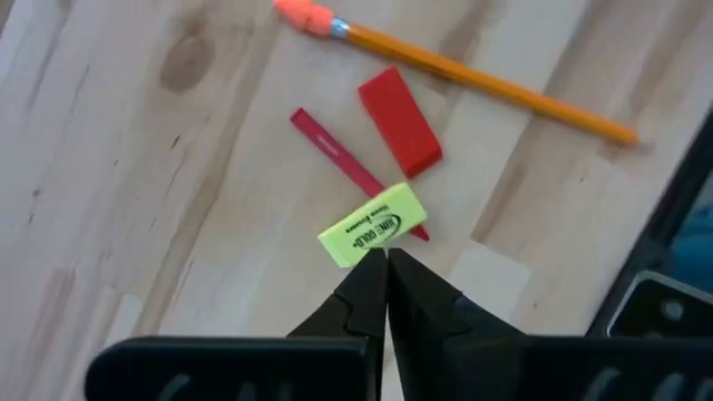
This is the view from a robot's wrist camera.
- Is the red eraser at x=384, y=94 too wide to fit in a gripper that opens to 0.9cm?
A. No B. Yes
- B. Yes
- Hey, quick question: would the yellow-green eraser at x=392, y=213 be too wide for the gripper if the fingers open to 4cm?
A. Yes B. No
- B. No
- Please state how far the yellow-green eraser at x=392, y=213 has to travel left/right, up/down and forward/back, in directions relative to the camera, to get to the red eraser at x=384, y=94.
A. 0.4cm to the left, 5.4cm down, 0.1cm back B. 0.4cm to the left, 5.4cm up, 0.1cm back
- B. 0.4cm to the left, 5.4cm up, 0.1cm back
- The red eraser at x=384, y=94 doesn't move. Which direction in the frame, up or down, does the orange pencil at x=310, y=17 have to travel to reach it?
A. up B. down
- B. down
